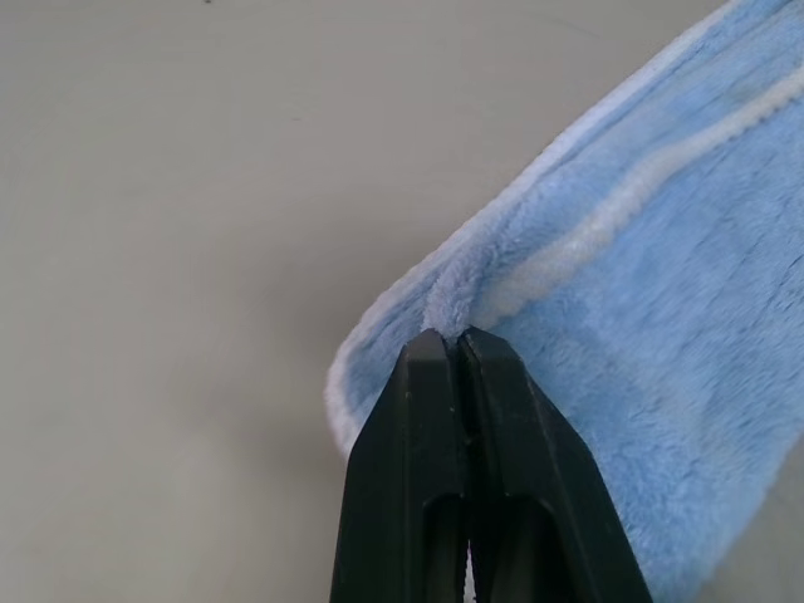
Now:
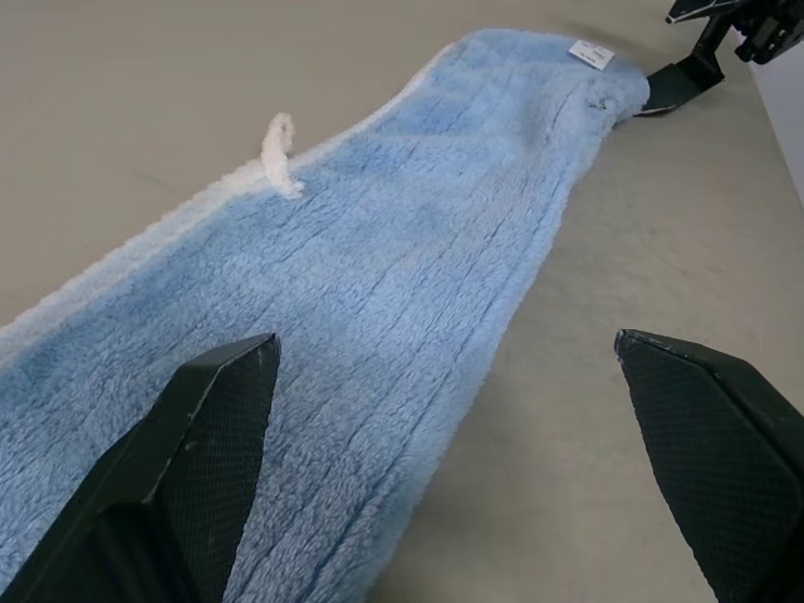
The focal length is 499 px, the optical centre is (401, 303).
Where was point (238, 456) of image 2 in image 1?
on the gripper
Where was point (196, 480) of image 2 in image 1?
on the gripper
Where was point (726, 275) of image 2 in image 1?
out of view
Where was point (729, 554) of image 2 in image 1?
on the gripper
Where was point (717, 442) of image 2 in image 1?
on the gripper
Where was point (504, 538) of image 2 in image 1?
out of view
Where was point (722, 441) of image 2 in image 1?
on the gripper
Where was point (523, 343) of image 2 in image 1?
out of view
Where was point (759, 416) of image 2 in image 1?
on the gripper
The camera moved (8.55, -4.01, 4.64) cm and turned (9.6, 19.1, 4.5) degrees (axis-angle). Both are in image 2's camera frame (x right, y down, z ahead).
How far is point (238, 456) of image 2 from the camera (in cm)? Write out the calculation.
Same point in image 1: it moves with the camera, so can't triangulate
Depth: about 7.9 cm
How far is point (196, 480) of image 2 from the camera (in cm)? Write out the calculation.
Same point in image 1: it moves with the camera, so can't triangulate
Depth: about 6.4 cm
